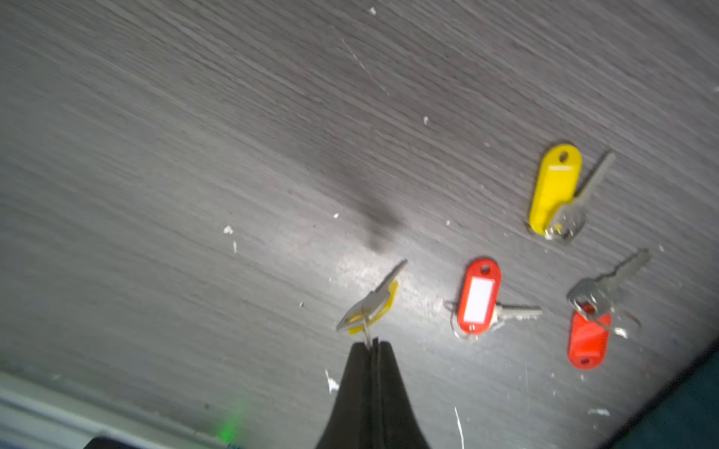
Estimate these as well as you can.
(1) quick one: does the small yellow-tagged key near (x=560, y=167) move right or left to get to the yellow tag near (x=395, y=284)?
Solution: Left
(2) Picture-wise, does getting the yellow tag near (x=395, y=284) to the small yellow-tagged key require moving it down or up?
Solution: Up
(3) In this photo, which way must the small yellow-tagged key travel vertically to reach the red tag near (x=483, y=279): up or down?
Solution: Down
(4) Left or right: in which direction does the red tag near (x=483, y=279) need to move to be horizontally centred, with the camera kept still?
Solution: Left
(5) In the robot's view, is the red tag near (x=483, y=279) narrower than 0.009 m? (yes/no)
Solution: No
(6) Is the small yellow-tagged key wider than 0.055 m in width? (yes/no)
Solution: No
